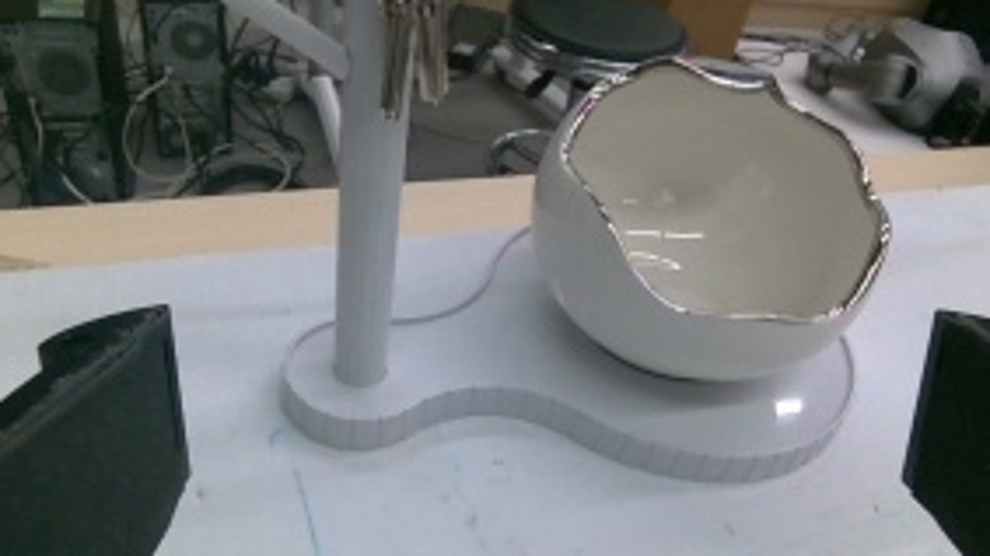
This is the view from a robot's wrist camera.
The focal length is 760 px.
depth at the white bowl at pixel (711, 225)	35 centimeters
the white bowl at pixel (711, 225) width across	13 centimeters
